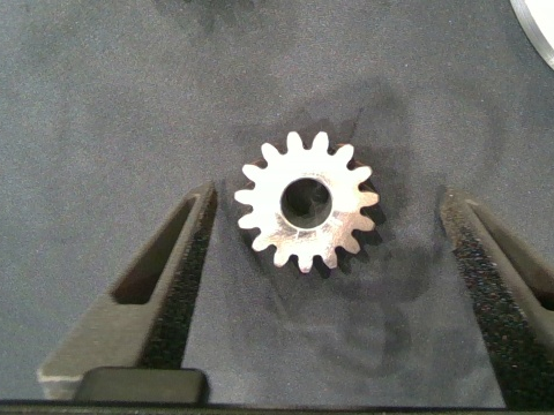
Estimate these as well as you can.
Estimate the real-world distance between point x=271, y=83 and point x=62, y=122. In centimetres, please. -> 7.5 centimetres
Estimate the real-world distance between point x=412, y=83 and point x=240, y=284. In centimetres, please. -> 9.4 centimetres
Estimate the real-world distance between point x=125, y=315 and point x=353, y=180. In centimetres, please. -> 6.6 centimetres
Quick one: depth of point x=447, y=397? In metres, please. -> 0.144 metres
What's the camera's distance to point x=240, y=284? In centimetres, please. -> 14.2 centimetres
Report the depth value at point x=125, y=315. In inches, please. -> 2.9 inches
